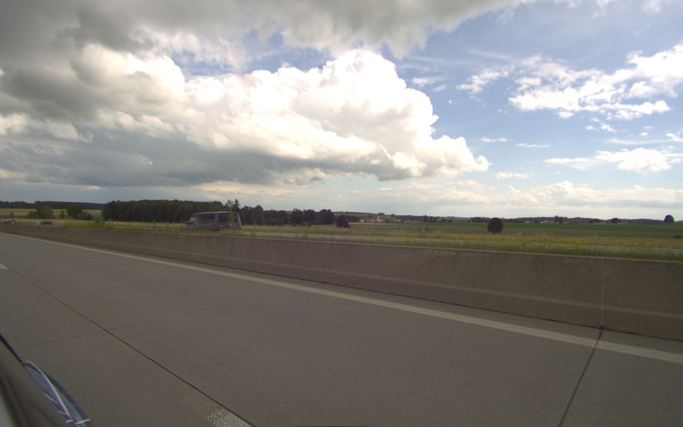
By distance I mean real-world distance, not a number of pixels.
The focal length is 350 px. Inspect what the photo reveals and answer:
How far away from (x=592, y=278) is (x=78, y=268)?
12.7 m

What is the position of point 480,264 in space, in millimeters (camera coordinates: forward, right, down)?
(5828, 2361, 837)

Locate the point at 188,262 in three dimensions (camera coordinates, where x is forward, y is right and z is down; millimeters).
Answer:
(11900, -4973, 1626)

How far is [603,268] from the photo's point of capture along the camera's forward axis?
15.6ft

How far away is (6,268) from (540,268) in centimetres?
1430

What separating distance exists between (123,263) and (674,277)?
1327 cm

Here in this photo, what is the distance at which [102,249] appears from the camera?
1765 centimetres

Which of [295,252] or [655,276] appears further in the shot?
[295,252]

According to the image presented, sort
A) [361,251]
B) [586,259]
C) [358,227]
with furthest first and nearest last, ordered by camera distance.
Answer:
[358,227] → [361,251] → [586,259]

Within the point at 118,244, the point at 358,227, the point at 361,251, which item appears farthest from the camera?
the point at 358,227

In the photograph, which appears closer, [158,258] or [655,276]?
[655,276]

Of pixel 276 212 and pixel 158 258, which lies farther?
pixel 276 212

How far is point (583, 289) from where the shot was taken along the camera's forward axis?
15.9ft

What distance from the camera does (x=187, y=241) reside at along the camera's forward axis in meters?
12.5

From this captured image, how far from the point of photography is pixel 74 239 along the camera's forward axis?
22210 millimetres

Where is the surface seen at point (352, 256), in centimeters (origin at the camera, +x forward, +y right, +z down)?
(755, 35, 91)

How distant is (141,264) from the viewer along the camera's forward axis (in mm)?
11522

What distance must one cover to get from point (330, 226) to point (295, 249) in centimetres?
3052

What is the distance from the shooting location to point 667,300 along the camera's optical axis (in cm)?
431

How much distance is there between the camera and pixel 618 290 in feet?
15.1

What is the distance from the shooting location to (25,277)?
8966 millimetres

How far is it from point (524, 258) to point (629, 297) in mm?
1285

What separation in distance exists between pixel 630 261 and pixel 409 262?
320cm
